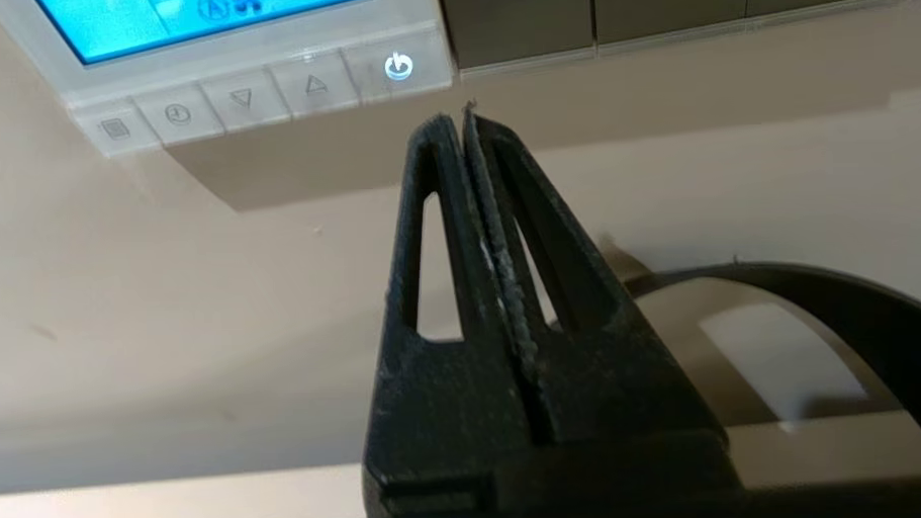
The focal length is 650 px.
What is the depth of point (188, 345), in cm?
24.7
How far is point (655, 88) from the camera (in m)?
0.160
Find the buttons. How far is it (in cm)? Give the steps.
Location: (251, 97)
Edges: (212, 108), (279, 92)
Size in the image = sqrt((279 - 212)^2 + (108 - 92)^2) = 69 px
Actual size: about 1.5 cm
Distance from the camera = focal length * actual size / size in the image = 650 * 1.5 / 69 = 14.1 cm
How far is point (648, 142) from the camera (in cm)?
17.2
